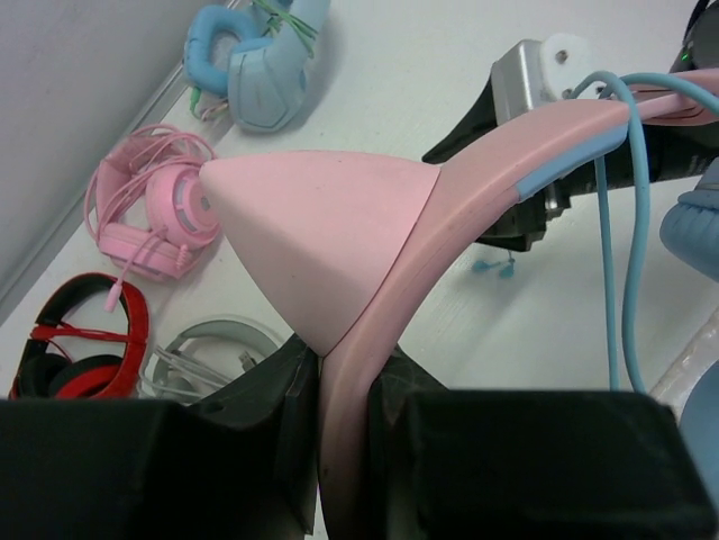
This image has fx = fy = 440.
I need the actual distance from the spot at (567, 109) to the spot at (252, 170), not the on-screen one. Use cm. 7.1 cm
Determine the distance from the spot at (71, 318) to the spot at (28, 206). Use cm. 18.1 cm
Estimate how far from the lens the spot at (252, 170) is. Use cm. 10.3 cm
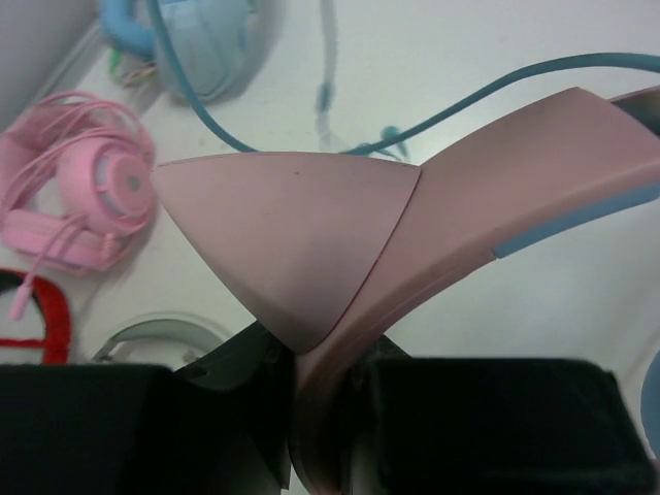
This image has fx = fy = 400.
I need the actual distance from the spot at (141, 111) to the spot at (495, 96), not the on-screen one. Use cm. 41.0 cm
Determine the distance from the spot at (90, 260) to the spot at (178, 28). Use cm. 23.9 cm
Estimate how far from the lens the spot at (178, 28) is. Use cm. 38.0 cm
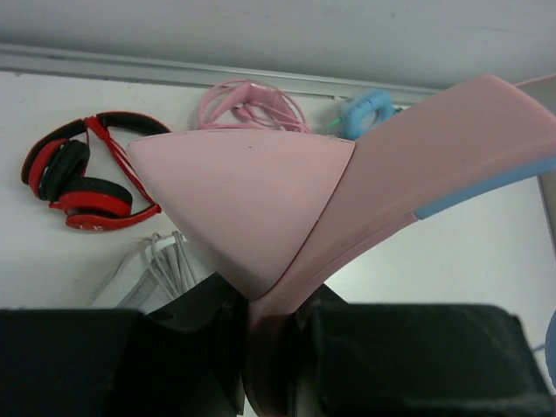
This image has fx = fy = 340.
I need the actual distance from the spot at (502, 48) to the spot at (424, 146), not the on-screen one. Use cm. 77.2 cm
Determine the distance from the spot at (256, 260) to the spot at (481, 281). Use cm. 71.3 cm
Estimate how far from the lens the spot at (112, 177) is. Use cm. 50.2 cm
